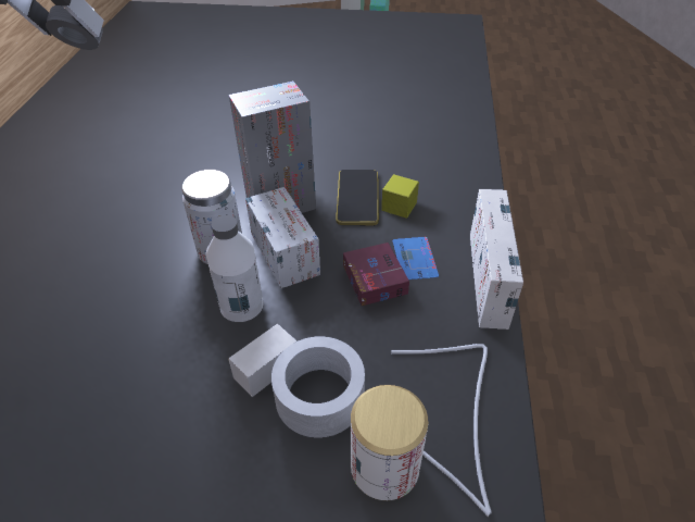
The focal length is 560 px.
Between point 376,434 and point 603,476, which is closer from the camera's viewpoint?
point 376,434

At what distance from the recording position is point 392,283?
30.14 inches

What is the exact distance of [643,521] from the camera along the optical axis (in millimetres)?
1364

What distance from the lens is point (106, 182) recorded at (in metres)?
0.98

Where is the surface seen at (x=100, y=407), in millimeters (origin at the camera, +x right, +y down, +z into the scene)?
(-293, 173, 666)

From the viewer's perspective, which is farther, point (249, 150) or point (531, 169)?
point (531, 169)

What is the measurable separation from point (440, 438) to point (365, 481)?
0.370 feet

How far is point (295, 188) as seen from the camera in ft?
2.87

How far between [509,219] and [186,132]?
2.146 ft

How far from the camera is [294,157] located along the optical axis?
83.5cm

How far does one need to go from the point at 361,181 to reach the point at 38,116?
26.98 inches

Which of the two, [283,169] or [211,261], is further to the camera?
[283,169]

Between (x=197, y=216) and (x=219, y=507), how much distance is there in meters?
0.37

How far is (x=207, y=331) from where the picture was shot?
0.74 metres

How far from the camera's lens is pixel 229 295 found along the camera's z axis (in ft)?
2.35

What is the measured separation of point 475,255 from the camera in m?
0.81

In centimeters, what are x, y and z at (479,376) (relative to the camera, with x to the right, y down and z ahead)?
(16.2, 14.2, 68.7)
